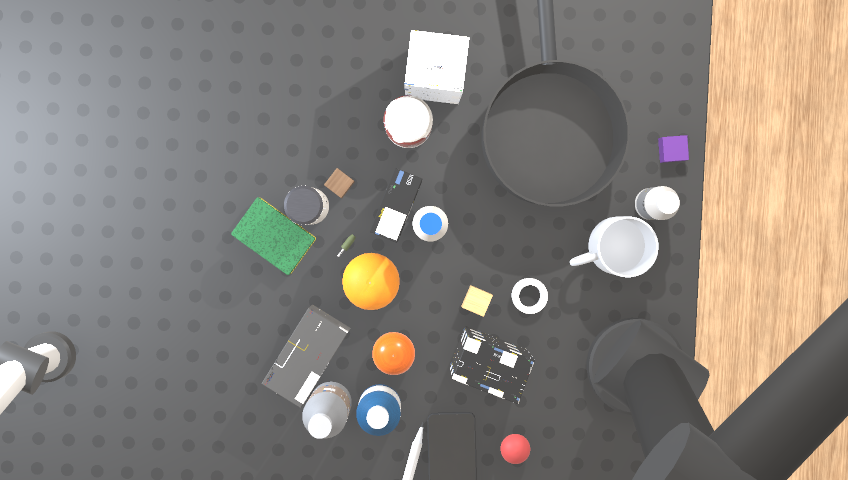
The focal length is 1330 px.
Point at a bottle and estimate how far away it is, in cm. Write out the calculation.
Position in the image: (430, 223)
Edges: (430, 206), (430, 241)
Apparent size = 241 - 206 = 35 px
Physical size ≈ 4.8 cm
Depth = focal length * physical size / apparent size = 1330 * 4.8 / 35 = 182.4 cm
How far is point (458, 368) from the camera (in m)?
1.787
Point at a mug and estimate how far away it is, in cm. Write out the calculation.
Position in the image: (621, 247)
Edges: (589, 238), (657, 253)
Apparent size = sqrt((657 - 589)^2 + (253 - 238)^2) = 70 px
Physical size ≈ 9.6 cm
Depth = focal length * physical size / apparent size = 1330 * 9.6 / 70 = 182.4 cm
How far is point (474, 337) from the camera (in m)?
1.787
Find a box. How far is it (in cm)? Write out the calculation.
Position in the image: (396, 205)
Edges: (383, 237), (409, 173)
Apparent size = sqrt((409 - 383)^2 + (237 - 173)^2) = 69 px
Physical size ≈ 9.1 cm
Depth = focal length * physical size / apparent size = 1330 * 9.1 / 69 = 175.4 cm
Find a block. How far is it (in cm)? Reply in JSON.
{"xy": [673, 149], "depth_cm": 189.9}
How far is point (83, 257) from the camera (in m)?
1.930
